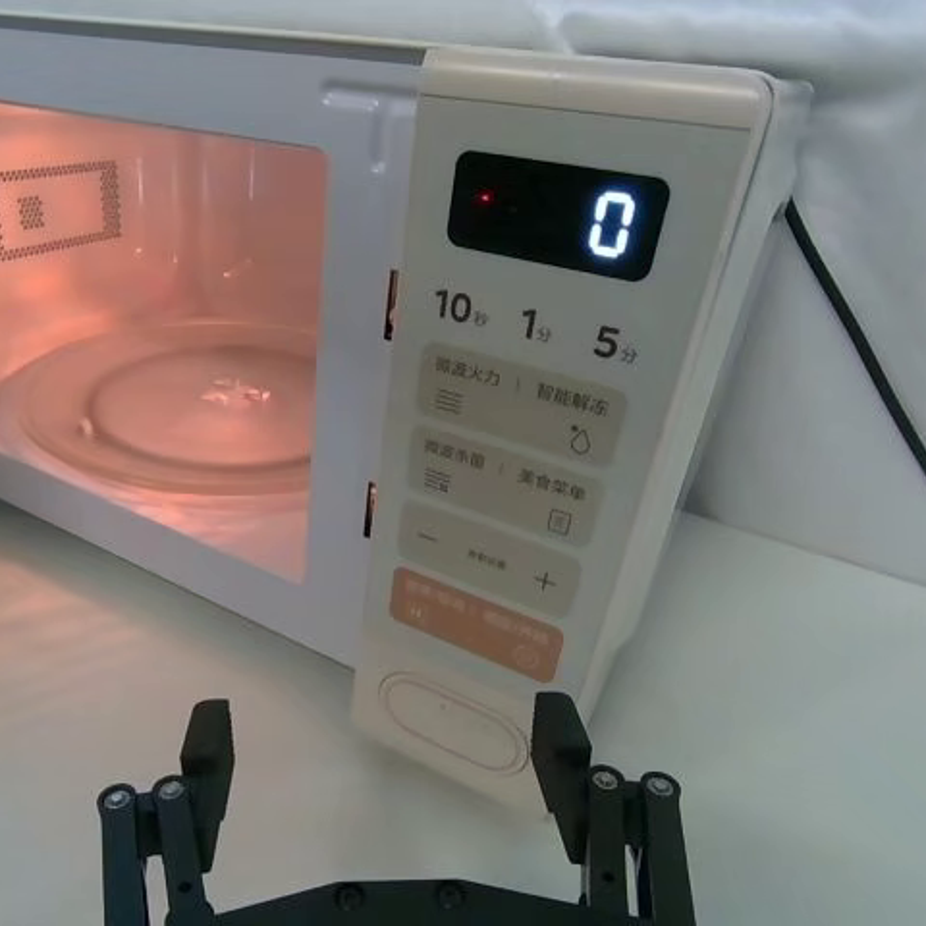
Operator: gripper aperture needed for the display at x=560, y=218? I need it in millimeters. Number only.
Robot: 23
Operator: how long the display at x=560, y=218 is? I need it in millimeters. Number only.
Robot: 52
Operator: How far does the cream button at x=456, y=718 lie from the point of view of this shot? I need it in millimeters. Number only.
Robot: 270
